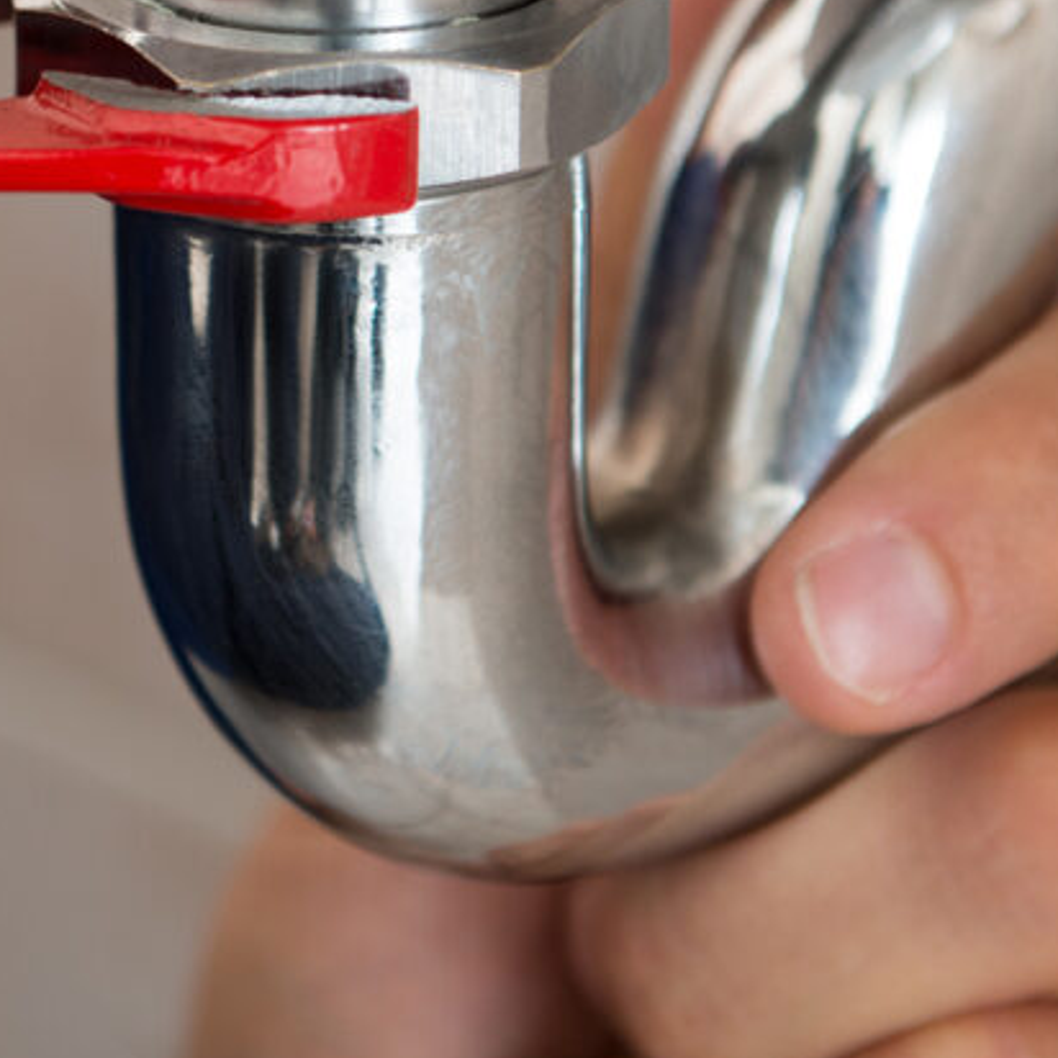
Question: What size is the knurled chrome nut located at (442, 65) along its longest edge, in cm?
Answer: around 4.5 cm

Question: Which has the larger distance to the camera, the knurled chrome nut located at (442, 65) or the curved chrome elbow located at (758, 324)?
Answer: the curved chrome elbow

